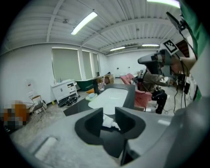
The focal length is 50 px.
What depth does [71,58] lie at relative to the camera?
7.234ft

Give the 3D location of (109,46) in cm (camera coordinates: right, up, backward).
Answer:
(22.6, 259.2, -307.6)

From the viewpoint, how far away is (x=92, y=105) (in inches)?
14.70

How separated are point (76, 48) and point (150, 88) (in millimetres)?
3651

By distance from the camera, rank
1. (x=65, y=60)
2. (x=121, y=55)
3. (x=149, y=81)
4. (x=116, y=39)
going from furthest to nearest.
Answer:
1. (x=121, y=55)
2. (x=116, y=39)
3. (x=65, y=60)
4. (x=149, y=81)

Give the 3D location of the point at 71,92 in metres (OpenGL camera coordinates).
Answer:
(-1.549, -0.447, -1.917)

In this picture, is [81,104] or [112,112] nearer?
[112,112]

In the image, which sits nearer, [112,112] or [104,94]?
[112,112]

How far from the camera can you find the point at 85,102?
40.7 centimetres

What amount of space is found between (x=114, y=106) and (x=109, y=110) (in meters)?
0.060

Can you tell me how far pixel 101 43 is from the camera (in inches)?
111.37

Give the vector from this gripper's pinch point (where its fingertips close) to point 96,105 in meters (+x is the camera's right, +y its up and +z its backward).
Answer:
(-0.092, -0.131, -0.270)

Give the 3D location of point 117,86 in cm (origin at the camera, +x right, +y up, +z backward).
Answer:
(15.9, -5.6, -72.1)

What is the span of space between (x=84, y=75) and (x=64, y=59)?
1413mm

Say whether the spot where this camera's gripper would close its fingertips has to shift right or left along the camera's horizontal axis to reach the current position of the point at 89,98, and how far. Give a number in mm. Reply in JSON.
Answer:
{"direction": "left", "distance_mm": 180}

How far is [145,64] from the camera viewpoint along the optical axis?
6.73 inches

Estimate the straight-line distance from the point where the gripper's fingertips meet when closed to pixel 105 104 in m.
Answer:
0.302

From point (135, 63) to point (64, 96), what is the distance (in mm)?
5317

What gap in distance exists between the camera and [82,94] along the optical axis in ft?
7.089

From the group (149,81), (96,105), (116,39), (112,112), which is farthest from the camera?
(116,39)

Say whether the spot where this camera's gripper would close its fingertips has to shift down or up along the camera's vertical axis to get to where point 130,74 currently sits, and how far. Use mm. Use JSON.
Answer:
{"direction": "up", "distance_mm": 301}

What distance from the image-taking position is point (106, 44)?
117.67 inches

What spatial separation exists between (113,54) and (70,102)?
4.997m

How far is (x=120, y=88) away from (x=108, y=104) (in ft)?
1.096

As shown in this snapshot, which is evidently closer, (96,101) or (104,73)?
(96,101)

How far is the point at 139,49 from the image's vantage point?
3.027m

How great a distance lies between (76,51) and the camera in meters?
2.384
